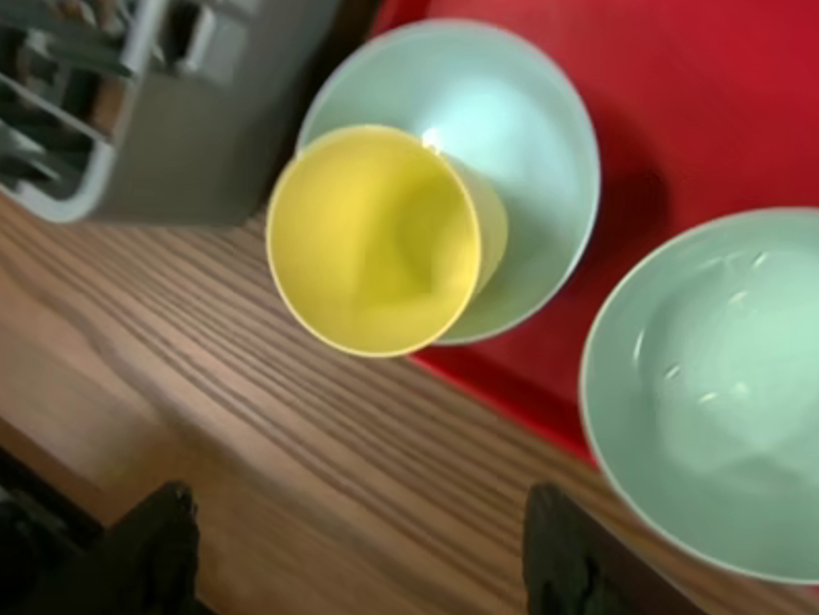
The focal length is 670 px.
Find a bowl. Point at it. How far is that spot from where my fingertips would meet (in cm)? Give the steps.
Where the fingertips would meet: pixel (357, 512), depth: about 9.5 cm
Bowl: pixel (803, 382), depth: about 24.4 cm
Ahead = object depth - fingertip depth = 24.4 - 9.5 = 14.9 cm
Right of the fingertips: about 16.3 cm
Down from the fingertips: about 0.8 cm
Distance = sqrt(ahead^2 + right^2 + down^2) = sqrt(14.9^2 + 16.3^2 + 0.8^2) = 22.1 cm
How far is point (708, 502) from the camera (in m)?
0.24
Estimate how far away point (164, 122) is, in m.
0.26
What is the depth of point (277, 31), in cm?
29.0
